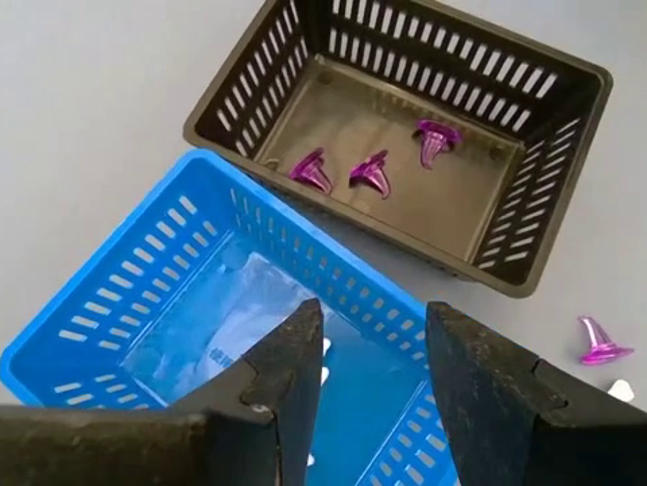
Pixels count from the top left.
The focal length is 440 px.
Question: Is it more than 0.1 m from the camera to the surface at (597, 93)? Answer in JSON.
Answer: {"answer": true}

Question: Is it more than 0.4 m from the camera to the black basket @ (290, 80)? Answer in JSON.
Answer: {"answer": false}

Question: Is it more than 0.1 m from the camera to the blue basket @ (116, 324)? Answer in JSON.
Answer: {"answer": true}

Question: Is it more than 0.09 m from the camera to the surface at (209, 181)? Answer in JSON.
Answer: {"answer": true}

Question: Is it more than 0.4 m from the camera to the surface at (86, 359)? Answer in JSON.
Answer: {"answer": false}

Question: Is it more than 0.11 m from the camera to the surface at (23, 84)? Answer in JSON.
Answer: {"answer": true}

